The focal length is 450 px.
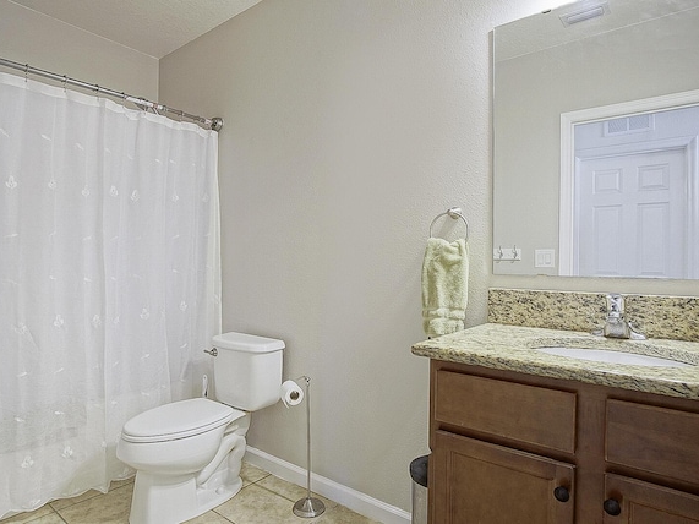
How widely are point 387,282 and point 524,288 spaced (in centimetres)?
58

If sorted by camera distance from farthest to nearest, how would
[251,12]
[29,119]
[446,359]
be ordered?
[251,12] > [29,119] > [446,359]

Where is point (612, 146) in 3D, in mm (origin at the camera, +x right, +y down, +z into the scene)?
(838, -368, 1415)

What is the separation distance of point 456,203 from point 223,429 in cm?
144

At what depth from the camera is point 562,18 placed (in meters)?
1.49

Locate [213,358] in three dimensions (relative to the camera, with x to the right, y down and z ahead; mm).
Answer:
(-764, 541, 2533)

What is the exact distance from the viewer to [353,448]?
205 cm

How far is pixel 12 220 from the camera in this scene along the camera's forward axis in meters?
1.89

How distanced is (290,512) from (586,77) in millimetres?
2092

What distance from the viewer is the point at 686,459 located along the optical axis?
0.87 metres

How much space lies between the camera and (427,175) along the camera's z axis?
1789 millimetres

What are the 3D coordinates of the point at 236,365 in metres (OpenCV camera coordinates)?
(-0.56, 0.51, 2.23)

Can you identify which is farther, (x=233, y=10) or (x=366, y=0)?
(x=233, y=10)

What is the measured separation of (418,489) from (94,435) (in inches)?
60.8

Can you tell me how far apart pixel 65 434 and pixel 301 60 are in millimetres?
2075

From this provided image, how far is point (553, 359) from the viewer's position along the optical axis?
1075 millimetres

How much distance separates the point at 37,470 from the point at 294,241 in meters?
1.50

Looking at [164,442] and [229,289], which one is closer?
[164,442]

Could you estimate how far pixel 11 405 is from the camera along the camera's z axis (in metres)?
1.88

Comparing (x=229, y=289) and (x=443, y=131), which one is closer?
(x=443, y=131)

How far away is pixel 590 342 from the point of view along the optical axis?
1.31m

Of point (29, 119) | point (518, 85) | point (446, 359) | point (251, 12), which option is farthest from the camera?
point (251, 12)

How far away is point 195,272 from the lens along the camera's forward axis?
253cm
